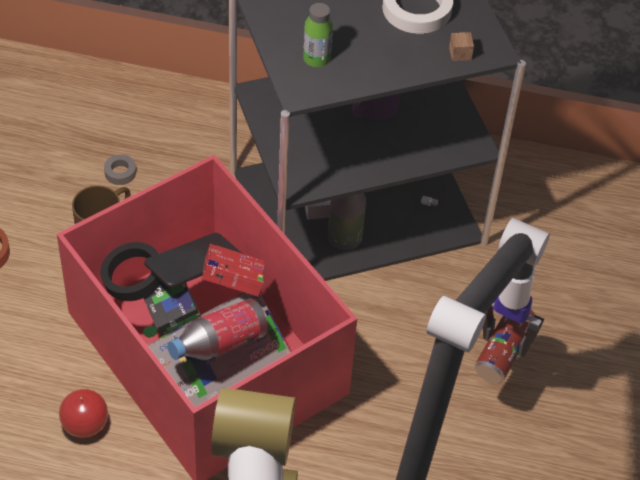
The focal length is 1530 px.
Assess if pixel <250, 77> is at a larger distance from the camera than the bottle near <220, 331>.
Yes.
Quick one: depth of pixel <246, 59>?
Close to 2.89 meters.
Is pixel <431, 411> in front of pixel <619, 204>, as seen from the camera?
Yes.
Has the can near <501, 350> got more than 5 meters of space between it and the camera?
No.
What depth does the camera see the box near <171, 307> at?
The depth is 2.46 meters.
